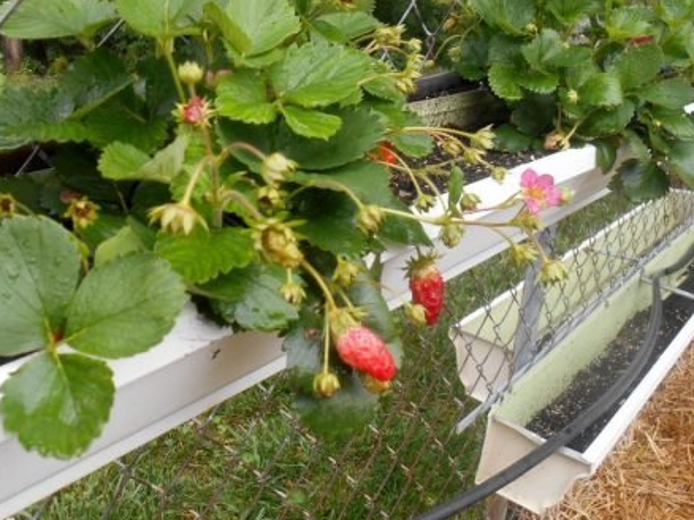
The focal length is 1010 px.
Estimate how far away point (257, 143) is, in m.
0.445
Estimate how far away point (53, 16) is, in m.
0.428
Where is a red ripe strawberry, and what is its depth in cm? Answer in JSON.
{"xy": [427, 287], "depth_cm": 48.8}
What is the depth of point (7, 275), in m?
0.354
